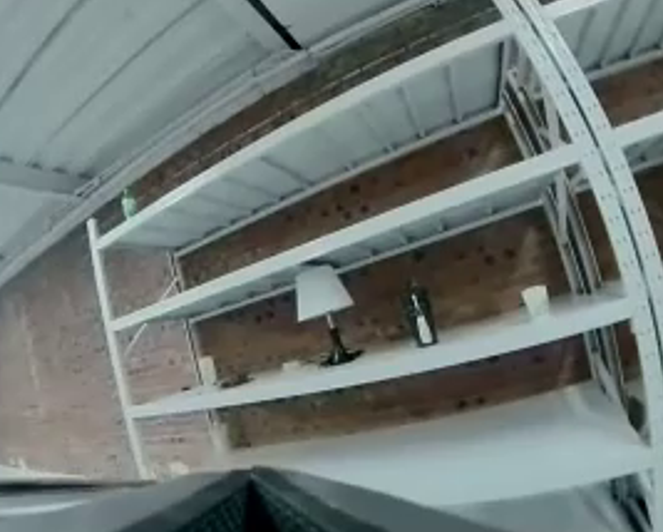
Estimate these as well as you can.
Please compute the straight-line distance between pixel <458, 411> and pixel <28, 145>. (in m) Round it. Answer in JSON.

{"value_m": 3.2}

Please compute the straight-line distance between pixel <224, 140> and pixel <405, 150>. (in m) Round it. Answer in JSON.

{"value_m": 1.1}

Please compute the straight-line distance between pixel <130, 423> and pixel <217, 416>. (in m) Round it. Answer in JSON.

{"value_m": 0.7}

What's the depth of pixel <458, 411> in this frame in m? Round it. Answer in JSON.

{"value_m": 1.7}

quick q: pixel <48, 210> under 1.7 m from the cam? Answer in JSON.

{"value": false}

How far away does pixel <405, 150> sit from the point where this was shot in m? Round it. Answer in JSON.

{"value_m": 1.8}

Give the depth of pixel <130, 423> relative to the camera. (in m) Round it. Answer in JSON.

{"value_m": 1.5}

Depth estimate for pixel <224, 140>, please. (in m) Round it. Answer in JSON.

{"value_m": 2.2}

